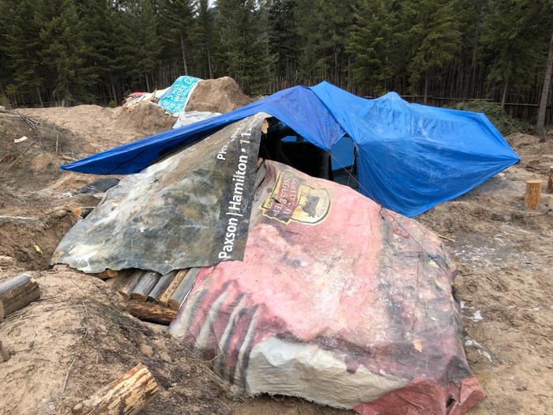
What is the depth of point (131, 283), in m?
3.531
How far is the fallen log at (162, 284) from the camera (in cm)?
343.0
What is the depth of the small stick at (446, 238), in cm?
601.2
